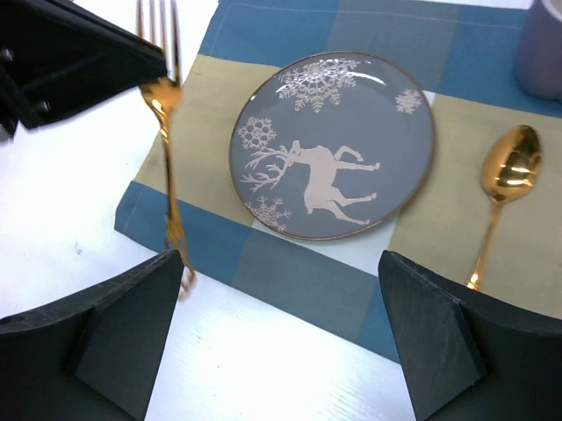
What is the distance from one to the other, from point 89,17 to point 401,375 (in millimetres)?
345

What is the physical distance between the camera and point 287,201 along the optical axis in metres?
0.361

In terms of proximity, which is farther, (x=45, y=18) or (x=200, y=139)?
(x=200, y=139)

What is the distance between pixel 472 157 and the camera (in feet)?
1.052

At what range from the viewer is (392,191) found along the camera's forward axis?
32.6cm

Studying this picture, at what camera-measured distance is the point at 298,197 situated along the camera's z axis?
0.360 meters

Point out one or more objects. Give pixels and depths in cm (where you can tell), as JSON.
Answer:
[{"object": "round grey reindeer plate", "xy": [351, 105], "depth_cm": 36.9}, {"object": "slim gold fork", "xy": [165, 132]}, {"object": "blue-and-tan checked cloth placemat", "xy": [281, 26], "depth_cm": 43.7}, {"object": "gold spoon", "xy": [509, 171], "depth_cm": 29.2}, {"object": "flat white dinner table", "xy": [70, 228], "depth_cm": 46.3}]

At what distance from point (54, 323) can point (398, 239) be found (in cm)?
29.6

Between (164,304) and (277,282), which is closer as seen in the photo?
(164,304)

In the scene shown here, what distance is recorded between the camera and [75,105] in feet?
0.668

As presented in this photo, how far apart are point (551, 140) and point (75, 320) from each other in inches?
14.86

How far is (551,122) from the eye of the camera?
30.8cm

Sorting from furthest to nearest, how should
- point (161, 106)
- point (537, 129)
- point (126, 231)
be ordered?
point (126, 231) → point (537, 129) → point (161, 106)

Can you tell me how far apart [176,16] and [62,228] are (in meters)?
0.341

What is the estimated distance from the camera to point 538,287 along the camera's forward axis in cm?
27.7

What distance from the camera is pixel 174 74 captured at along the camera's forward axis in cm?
22.5

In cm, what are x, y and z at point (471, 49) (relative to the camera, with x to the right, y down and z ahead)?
(19.9, -16.4, 35.0)

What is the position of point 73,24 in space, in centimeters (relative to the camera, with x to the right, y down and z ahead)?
(-10.6, -9.6, 17.7)
